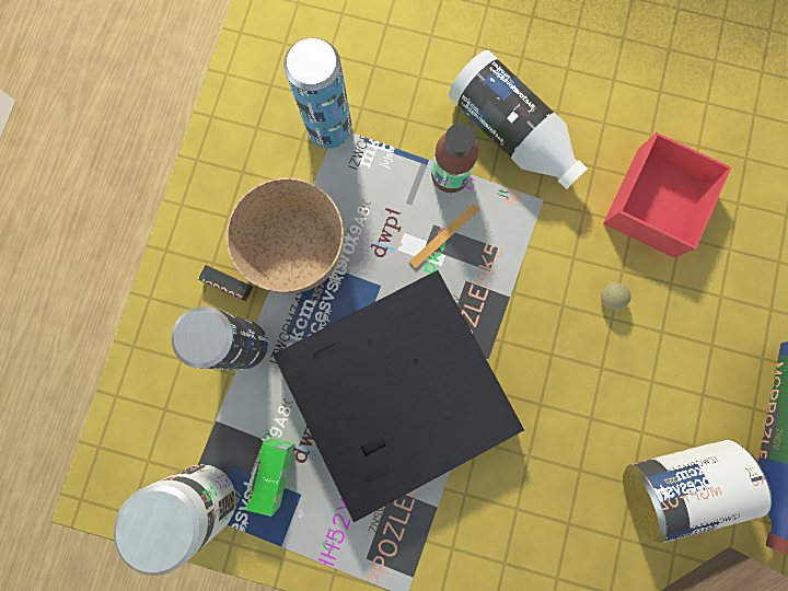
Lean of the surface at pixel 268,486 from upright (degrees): 90
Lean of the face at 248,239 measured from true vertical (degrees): 13
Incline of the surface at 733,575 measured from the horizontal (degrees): 90
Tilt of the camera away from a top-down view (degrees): 8
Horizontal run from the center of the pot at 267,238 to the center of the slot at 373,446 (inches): 9
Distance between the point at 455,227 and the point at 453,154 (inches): 4
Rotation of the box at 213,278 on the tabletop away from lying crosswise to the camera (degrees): 24
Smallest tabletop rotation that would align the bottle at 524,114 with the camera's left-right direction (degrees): 47
